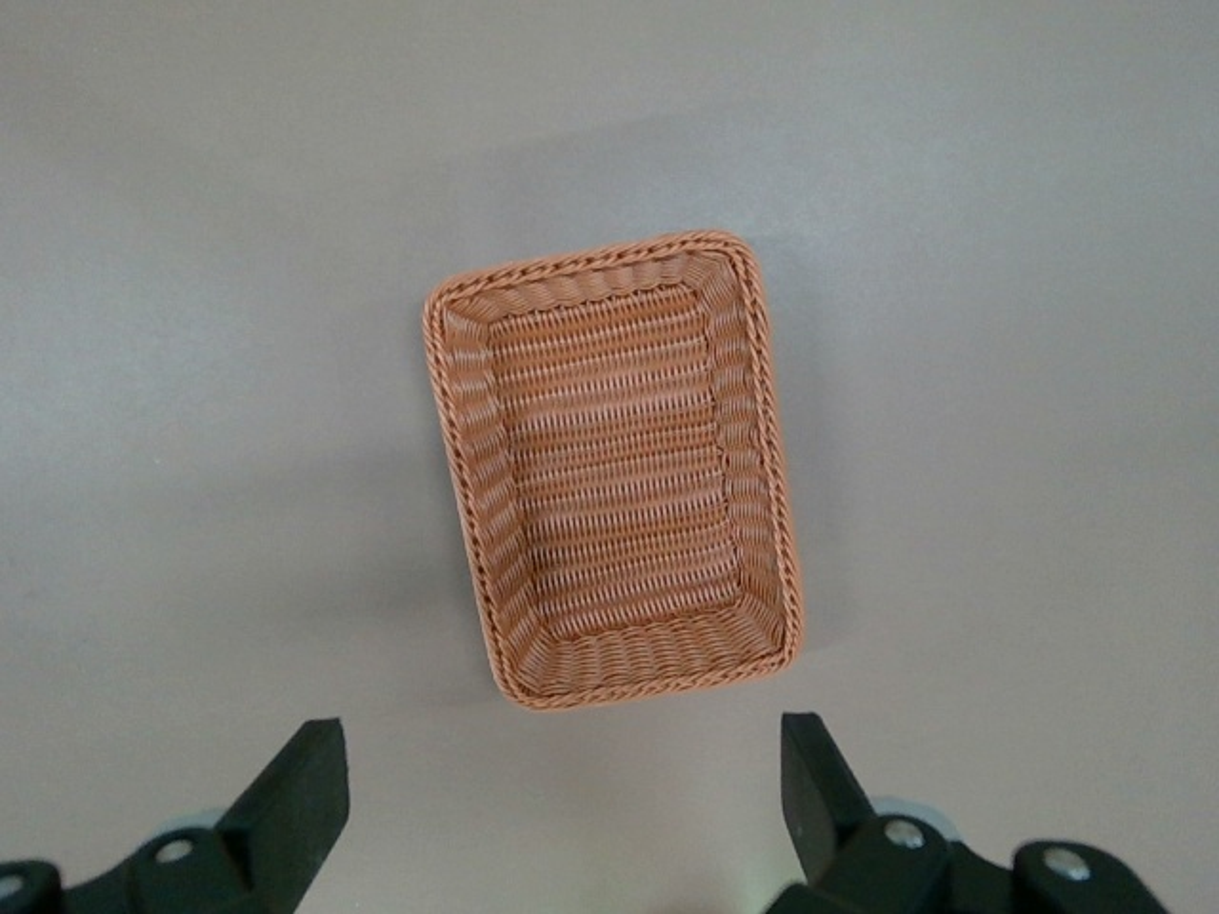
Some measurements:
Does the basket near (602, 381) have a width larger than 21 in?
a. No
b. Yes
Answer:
a.
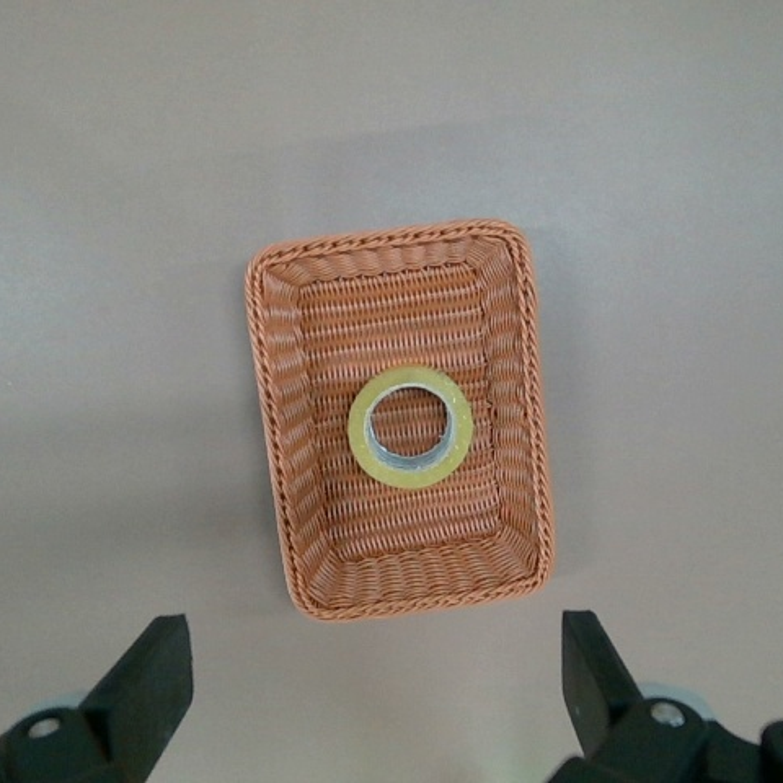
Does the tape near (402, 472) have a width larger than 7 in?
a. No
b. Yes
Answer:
a.
